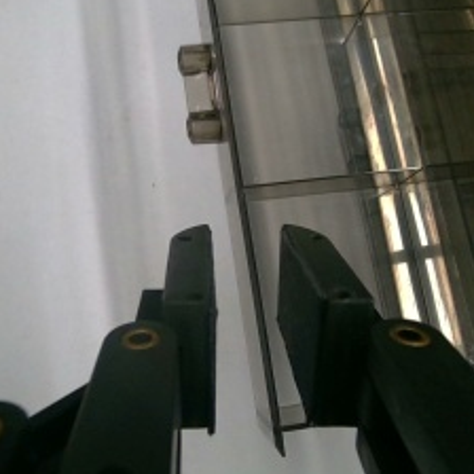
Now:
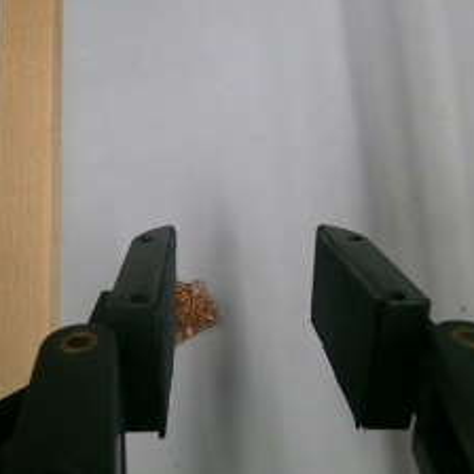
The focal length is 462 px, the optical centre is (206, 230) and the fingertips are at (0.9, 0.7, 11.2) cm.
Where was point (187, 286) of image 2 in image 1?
out of view
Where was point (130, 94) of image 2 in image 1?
out of view
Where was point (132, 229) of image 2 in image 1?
out of view
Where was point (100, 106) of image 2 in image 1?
out of view
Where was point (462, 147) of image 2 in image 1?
[156, 87]
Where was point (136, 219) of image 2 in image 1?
out of view
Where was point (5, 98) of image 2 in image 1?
out of view
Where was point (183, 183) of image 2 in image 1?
out of view
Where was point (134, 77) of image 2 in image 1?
out of view
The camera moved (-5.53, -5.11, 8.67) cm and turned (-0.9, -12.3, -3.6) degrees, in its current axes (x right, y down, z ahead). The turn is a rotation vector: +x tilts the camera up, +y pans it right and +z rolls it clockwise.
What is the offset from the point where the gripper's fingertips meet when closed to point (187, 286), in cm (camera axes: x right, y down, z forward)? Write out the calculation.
Same point in image 1: out of view, so can't triangulate
Estimated depth ≈ 14.7 cm
Right of the camera = (x - centre x) × depth / focal length = (187 - 206) × 14.7 / 462 = -0.6 cm
Down from the camera = (y - centre y) × depth / focal length = (286 - 230) × 14.7 / 462 = 1.8 cm
From the fingertips = (right, down, depth) - fingertips = (-0.6, 1.8, 14.7) - (0.9, 0.7, 11.2) = (-1.5, 1.1, 3.5) cm
Between the fingers? no
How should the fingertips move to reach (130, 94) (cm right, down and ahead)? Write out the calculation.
Same point in image 1: out of view, so can't triangulate
Estimated depth ≈ 16.1 cm
Right of the camera = (x - centre x) × depth / focal length = (130 - 206) × 16.1 / 462 = -2.6 cm
Down from the camera = (y - centre y) × depth / focal length = (94 - 230) × 16.1 / 462 = -4.7 cm
From the fingertips = (right, down, depth) - fingertips = (-2.6, -4.7, 16.1) - (0.9, 0.7, 11.2) = (-3.5, -5.4, 4.9) cm
Between the fingers? no
